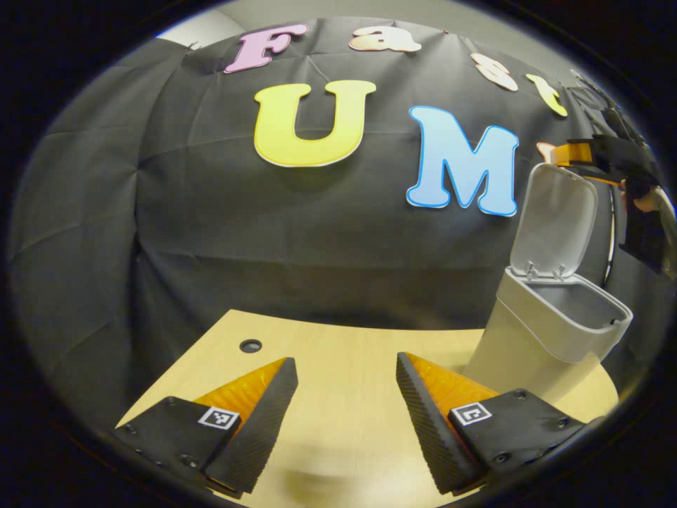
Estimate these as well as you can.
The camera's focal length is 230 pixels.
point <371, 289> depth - 59.8 centimeters
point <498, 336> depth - 27.2 centimeters
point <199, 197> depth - 56.8 centimeters
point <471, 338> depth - 50.2 centimeters
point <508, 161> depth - 48.3 centimeters
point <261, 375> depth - 10.2 centimeters
